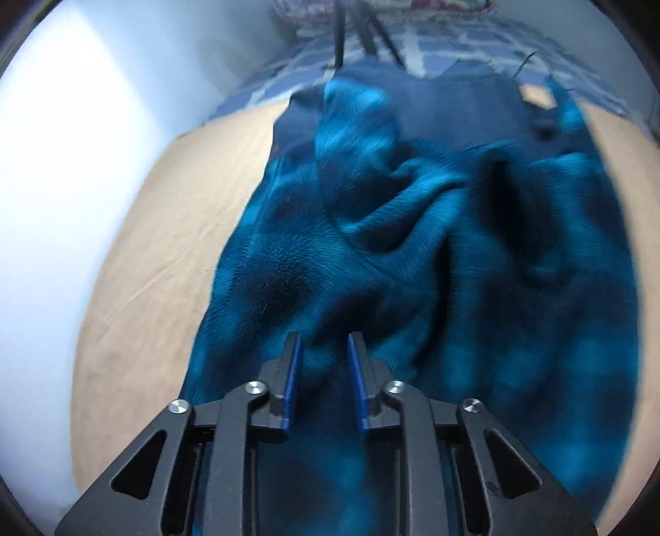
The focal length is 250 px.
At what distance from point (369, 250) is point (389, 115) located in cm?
10.6

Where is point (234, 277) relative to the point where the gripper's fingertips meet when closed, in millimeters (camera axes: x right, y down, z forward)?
(-55, -34, 16)

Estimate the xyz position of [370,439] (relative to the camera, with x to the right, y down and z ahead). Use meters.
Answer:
(0.015, 0.052, 0.066)

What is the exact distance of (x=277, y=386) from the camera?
0.080 meters

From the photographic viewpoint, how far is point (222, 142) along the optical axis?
1.023 ft

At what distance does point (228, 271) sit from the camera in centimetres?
15.2

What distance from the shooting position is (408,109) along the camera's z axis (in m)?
0.177

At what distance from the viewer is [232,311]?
0.441ft

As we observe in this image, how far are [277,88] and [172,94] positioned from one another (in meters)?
0.230

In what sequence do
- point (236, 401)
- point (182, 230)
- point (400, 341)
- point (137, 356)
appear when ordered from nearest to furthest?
point (236, 401), point (400, 341), point (137, 356), point (182, 230)

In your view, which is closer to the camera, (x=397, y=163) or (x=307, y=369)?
(x=307, y=369)

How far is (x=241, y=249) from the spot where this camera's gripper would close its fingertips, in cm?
7.8

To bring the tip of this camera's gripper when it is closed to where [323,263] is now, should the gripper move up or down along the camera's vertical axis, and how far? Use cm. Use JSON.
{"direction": "up", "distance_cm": 4.2}

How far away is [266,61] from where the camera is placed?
1.854 ft

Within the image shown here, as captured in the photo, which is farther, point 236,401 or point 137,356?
point 137,356

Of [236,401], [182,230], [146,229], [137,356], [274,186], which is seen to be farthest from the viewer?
[146,229]

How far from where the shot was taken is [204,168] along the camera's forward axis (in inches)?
11.47

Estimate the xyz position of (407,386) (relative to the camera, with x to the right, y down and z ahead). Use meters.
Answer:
(0.028, 0.038, 0.076)

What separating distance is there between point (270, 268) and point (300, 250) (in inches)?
0.74

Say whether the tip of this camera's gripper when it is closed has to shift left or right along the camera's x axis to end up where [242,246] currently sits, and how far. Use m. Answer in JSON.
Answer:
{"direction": "left", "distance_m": 0.053}

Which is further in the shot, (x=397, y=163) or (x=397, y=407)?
(x=397, y=163)

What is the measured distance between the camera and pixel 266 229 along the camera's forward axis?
0.491ft

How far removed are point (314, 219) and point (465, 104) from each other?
180mm

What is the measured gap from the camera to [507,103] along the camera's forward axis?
0.482 feet

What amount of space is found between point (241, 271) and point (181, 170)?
0.942 feet

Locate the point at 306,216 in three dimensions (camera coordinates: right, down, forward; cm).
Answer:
(-1.0, -3.3, 14.2)
